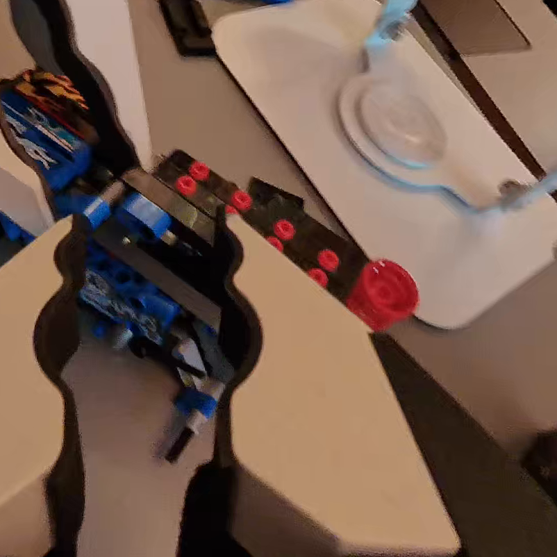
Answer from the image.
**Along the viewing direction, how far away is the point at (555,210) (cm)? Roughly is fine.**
Its depth is about 41 cm.

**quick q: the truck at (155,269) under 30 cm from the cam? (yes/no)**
Yes.

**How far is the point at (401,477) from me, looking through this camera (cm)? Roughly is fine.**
Roughly 8 cm from the viewpoint.

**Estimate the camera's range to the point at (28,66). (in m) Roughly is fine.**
0.26 m.

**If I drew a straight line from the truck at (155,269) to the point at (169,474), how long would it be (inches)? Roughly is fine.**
Just about 4 in.

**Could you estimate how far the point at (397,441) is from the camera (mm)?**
It's roughly 81 mm from the lens.

